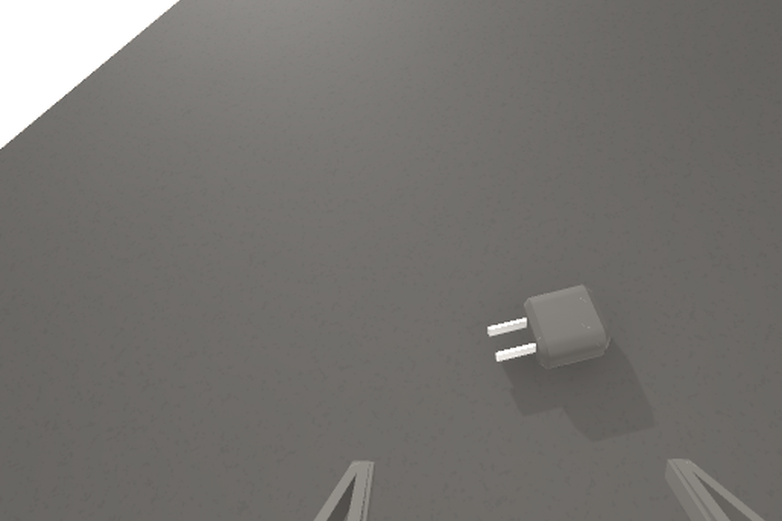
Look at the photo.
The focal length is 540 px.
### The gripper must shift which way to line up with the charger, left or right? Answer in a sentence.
It's right for the charger.

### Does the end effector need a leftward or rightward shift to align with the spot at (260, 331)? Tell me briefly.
Left, no doubt.

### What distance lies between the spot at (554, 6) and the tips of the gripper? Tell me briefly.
My estimate: 0.345 m.

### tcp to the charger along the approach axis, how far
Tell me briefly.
Approximately 0.083 m.

